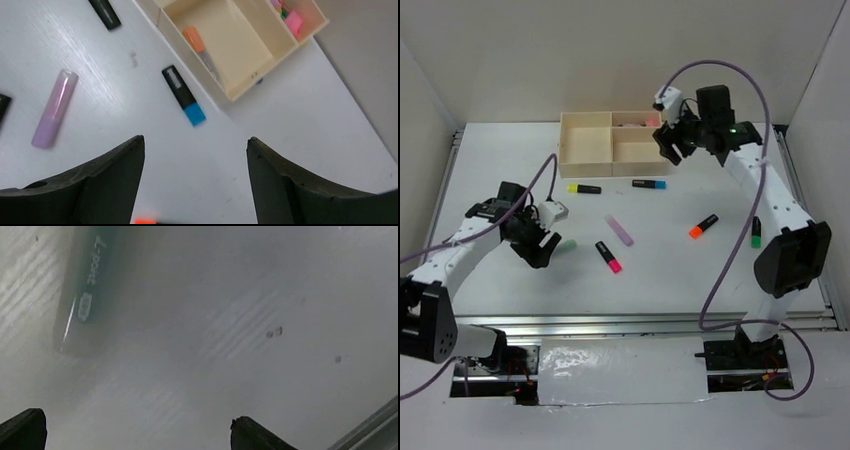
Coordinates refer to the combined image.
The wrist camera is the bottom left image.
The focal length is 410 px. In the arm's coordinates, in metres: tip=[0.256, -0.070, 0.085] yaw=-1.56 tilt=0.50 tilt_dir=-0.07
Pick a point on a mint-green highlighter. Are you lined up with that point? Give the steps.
Mint-green highlighter: at (98, 235)
Where the gripper would land: (136, 357)
Error right in the image ≈ -0.015 m
Error up in the image ≈ 0.061 m
Image right, in the arm's axes = (cos(yaw), sin(yaw)) = (cos(-1.56), sin(-1.56)) = (0.011, -1.000)
Image up, in the arm's axes = (-sin(yaw), cos(yaw)) = (1.000, 0.011)
Move = error right · image right + error up · image up = -0.015 · (0.011, -1.000) + 0.061 · (1.000, 0.011) = (0.061, 0.016) m
Goal = tip + move = (0.256, -0.070) + (0.061, 0.016) = (0.317, -0.054) m
Distance to move = √(0.061² + 0.016²) = 0.063 m
Lined up (within 0.02 m)? 0.063 ≥ 0.02, so no
